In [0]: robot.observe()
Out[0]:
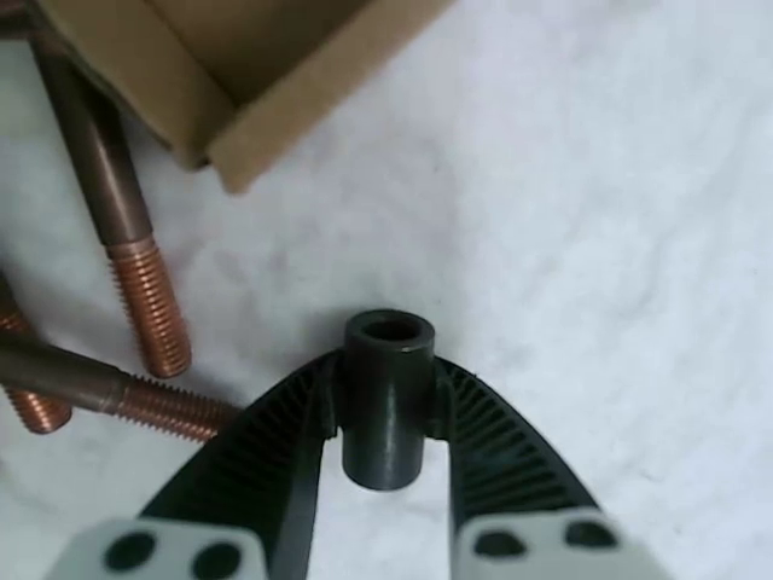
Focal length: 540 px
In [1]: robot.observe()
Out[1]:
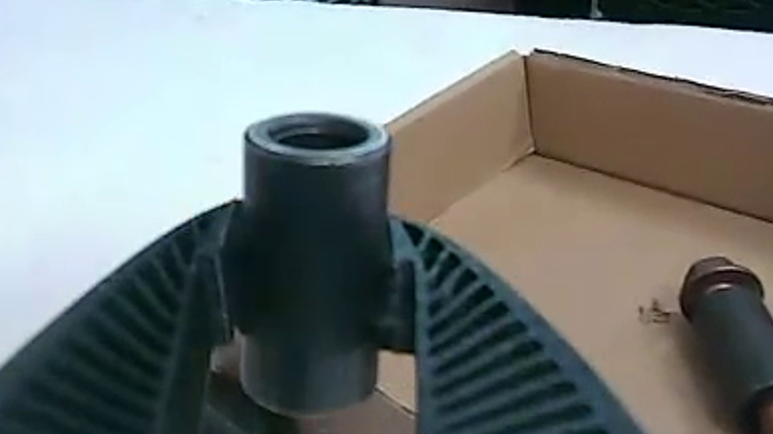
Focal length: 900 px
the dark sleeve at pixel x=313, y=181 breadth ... 2 cm.
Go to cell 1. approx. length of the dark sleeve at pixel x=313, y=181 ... 4 cm.
